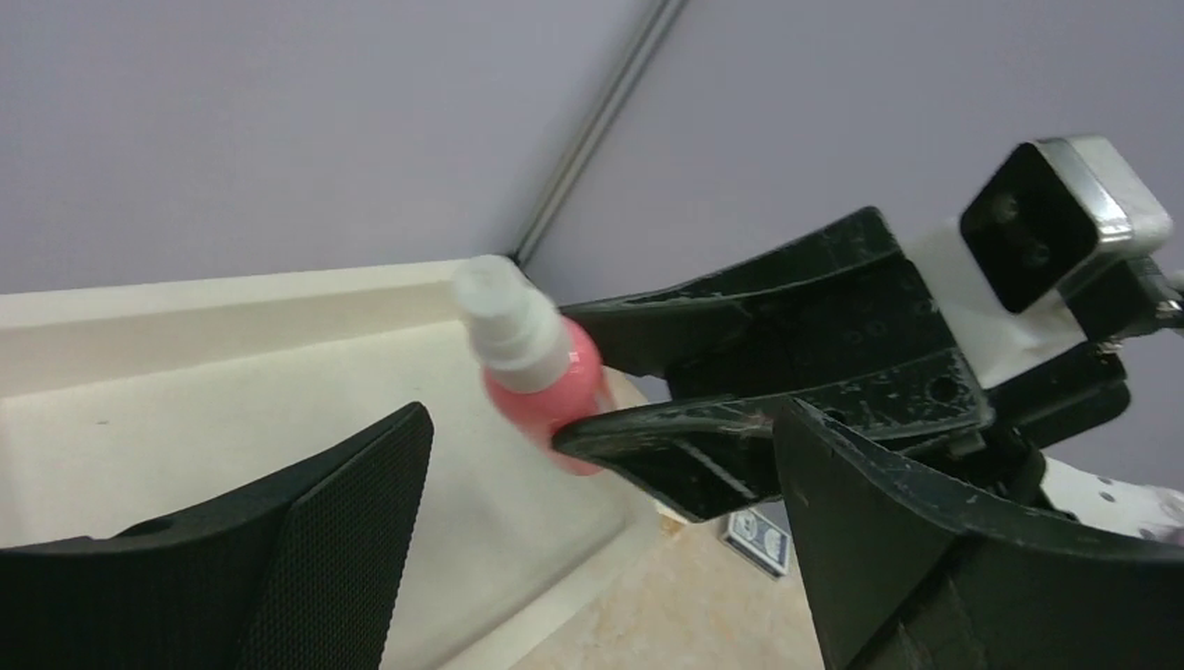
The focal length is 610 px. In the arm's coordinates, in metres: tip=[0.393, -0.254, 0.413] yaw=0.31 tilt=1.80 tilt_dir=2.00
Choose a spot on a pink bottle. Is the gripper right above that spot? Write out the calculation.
Pink bottle: at (536, 352)
Going straight down, the gripper lands at: (416, 667)
Offset right in the image: about -0.022 m (as if seen from straight overhead; perspective puts the point's pixel right of the landing spot)
Offset up in the image: about 0.001 m
Image right, in the arm's axes = (cos(yaw), sin(yaw)) = (cos(0.31), sin(0.31)) = (0.952, 0.305)
Image up, in the arm's axes = (-sin(yaw), cos(yaw)) = (-0.305, 0.952)
Move = offset right * image right + offset up * image up = -0.022 * (0.952, 0.305) + 0.001 * (-0.305, 0.952) = (-0.021, -0.006) m
Goal = tip + move = (0.393, -0.254) + (-0.021, -0.006) = (0.372, -0.260) m
Distance to move = sqrt((-0.021)^2 + (-0.006)^2) = 0.022 m
Lined up (within 0.02 m)? 0.022 >= 0.02, so no
